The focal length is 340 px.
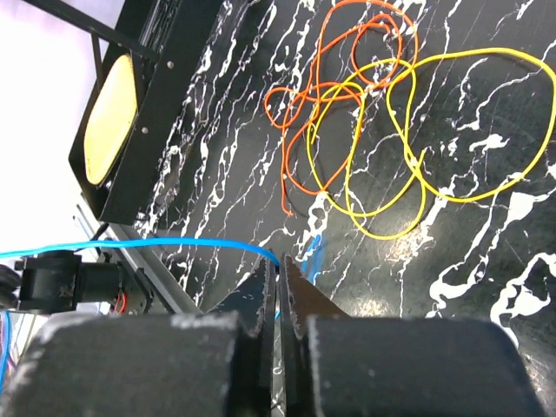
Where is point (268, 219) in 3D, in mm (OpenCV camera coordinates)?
(-14, 8, 367)

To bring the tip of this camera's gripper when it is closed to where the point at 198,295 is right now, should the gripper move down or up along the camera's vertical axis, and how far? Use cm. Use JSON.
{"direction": "down", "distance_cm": 8.5}

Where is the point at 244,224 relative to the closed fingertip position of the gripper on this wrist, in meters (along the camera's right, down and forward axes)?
(-0.040, -0.005, 0.240)

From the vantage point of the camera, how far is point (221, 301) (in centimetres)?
8.8

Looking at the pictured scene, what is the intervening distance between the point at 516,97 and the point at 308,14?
0.238 metres

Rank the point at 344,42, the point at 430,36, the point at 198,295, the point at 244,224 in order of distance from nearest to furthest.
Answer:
1. the point at 430,36
2. the point at 344,42
3. the point at 244,224
4. the point at 198,295

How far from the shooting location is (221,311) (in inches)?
3.11

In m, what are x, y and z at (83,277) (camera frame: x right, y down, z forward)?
(-0.291, 0.096, 0.497)

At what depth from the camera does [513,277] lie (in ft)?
0.708

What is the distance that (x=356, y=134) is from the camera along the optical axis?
0.301 metres

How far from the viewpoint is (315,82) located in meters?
0.351

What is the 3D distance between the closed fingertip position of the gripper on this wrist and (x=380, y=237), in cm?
15.3

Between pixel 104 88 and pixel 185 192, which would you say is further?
pixel 104 88

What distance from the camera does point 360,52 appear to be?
320mm

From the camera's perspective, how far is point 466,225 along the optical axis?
0.239m

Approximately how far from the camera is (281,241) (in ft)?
1.144

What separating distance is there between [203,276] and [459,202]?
301 mm

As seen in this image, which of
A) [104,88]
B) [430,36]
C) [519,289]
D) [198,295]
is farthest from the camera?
[104,88]

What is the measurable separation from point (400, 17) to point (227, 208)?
26.7 cm

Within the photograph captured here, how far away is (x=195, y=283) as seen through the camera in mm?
433

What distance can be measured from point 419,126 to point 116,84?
1.712 feet

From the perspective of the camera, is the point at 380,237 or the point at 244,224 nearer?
the point at 380,237

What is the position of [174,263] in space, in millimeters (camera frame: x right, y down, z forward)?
(-149, 71, 471)

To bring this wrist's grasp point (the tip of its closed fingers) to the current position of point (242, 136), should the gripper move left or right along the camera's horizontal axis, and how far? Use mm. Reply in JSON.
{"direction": "left", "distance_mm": 45}

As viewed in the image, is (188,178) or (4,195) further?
(4,195)

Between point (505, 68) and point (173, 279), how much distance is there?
17.41 inches
